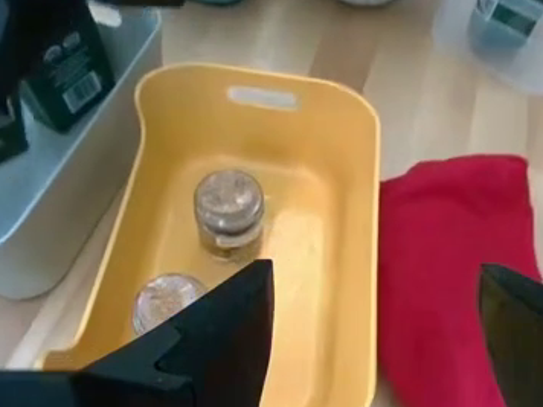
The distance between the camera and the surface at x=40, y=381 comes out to 3.8 centimeters.
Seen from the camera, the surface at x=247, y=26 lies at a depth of 43.3 centimeters.
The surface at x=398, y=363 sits 26.2 centimeters from the camera.
